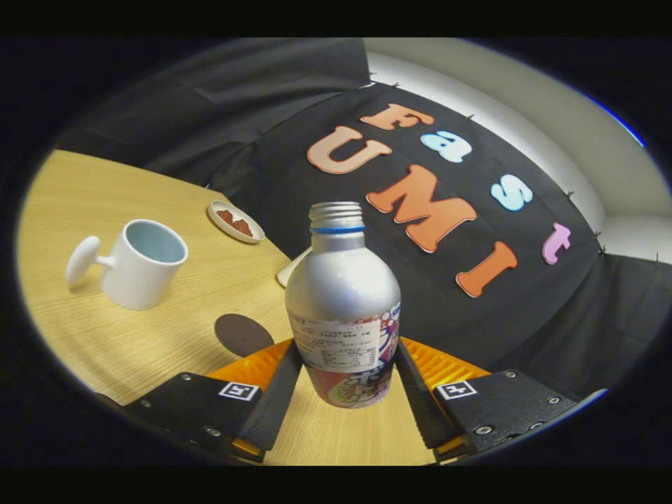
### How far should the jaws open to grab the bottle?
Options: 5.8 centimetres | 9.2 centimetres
5.8 centimetres

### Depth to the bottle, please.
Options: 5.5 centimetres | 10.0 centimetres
10.0 centimetres

